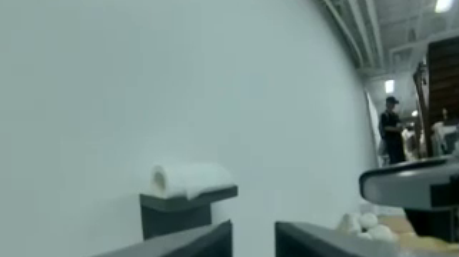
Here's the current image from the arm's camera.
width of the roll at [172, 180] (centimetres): 6.1
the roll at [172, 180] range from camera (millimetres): 317
